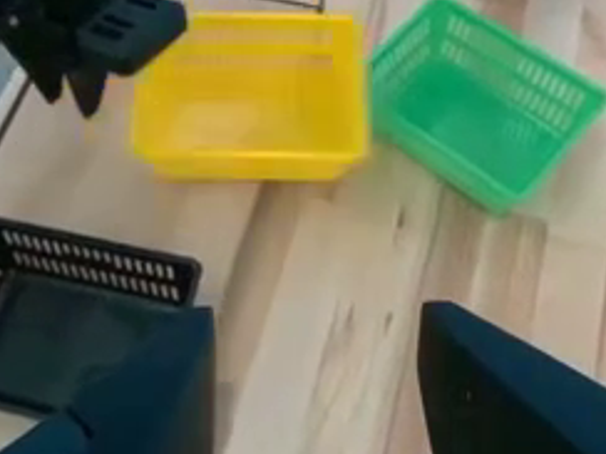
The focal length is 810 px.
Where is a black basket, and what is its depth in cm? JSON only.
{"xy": [53, 301], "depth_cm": 55.0}
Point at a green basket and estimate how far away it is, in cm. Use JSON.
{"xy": [485, 107], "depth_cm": 63.2}
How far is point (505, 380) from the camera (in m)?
0.080
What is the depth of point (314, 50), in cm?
61.7
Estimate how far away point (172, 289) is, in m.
0.517
